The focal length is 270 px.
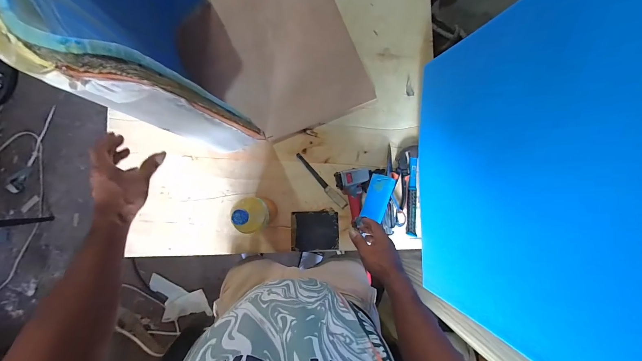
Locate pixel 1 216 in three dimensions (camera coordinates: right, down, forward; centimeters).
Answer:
(-147.4, 16.8, 125.3)

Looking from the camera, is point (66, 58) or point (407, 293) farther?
point (407, 293)

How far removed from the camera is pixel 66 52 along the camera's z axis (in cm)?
27.4

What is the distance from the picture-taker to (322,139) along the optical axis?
0.82 m

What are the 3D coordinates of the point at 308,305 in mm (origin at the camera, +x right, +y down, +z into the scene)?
(-17, 164, 356)

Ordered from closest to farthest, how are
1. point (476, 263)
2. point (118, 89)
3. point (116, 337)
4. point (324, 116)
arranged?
point (118, 89)
point (476, 263)
point (324, 116)
point (116, 337)

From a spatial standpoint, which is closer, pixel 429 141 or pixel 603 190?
pixel 603 190

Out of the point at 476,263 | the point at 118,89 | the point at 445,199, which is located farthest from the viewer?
the point at 445,199

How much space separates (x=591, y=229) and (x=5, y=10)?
74.5cm

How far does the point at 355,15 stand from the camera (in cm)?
86.0

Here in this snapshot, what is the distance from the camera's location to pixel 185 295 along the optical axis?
1.29m

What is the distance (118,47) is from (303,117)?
0.54 meters

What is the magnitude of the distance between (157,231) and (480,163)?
87.5 cm

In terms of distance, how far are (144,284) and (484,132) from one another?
1490 mm

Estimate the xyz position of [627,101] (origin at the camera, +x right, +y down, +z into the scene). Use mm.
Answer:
(429, -111, 381)

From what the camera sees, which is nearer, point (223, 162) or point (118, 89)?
point (118, 89)

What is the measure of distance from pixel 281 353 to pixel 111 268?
28.3cm

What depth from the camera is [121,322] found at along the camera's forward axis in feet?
3.99

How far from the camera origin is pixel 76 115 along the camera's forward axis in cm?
129.9

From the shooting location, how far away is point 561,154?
0.46 m

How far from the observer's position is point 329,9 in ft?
2.72

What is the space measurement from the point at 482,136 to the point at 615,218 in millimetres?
322

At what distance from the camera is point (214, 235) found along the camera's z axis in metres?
0.78
